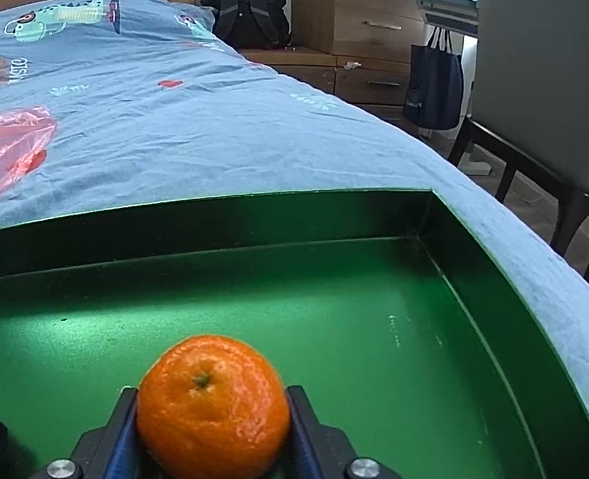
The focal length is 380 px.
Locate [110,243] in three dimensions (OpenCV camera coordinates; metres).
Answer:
(-0.090, 0.000, 0.171)

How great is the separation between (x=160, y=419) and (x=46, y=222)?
125 mm

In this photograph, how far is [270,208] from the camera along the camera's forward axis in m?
0.185

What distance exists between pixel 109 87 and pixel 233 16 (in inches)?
39.61

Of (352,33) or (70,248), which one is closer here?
(70,248)

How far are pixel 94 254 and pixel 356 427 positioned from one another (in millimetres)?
147

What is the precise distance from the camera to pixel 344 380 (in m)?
0.136

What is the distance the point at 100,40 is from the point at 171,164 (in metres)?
0.930

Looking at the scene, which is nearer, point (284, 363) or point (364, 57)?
point (284, 363)

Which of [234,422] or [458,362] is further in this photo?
[458,362]

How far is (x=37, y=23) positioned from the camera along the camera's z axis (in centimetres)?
81.1

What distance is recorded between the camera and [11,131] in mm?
345

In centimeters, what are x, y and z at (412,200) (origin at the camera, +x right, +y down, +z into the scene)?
(6.6, -2.3, 20.3)

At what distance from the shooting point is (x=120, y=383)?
0.124 meters

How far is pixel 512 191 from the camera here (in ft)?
5.176

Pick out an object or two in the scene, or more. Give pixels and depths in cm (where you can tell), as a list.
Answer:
- mandarin (214, 409): 8.3 cm
- blue patterned bedsheet (162, 121): 35.8 cm
- grey padded chair (548, 90)

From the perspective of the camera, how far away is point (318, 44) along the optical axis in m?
1.450

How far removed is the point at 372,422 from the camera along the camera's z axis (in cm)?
12.3
